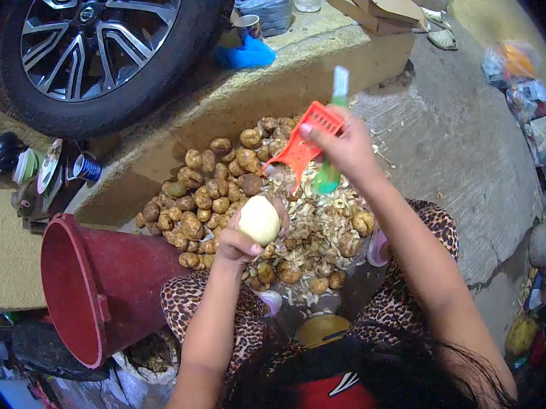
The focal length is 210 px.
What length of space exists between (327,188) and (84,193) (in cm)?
88.6

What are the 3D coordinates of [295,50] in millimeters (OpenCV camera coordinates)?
(71, -451, 496)

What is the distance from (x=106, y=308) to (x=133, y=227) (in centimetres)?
64.5

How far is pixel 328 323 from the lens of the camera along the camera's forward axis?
595 millimetres

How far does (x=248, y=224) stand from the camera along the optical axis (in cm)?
26.2

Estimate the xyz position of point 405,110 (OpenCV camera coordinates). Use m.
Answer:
(0.557, -0.389, 0.688)

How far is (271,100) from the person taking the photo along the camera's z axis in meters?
0.638

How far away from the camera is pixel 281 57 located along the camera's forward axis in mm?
503

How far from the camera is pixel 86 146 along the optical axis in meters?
0.448

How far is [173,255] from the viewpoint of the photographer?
28.20 inches

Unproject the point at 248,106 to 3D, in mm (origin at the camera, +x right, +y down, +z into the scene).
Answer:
(-76, -315, 621)

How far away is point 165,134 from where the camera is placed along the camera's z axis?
0.540 meters

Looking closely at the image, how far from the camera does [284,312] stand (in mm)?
721

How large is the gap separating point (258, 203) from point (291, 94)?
53.9cm

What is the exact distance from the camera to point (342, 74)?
244mm

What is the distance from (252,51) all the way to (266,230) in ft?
1.672
